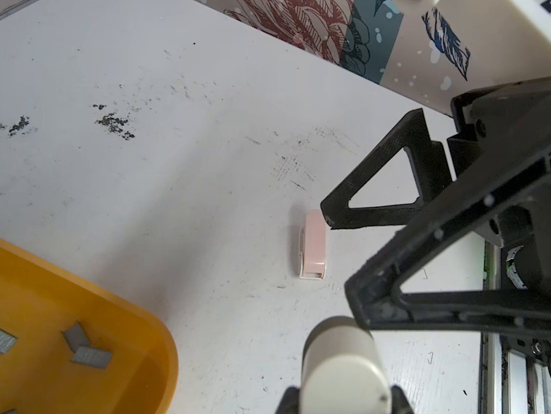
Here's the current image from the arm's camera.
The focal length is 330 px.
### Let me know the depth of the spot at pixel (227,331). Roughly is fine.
33 cm, roughly.

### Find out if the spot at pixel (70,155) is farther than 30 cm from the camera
yes

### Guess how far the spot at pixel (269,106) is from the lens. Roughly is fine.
It's roughly 50 cm from the lens.

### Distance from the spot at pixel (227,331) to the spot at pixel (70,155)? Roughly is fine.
It's about 26 cm.

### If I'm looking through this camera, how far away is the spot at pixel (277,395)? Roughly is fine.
Roughly 30 cm from the viewpoint.

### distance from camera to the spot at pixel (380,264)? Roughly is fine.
9 cm.

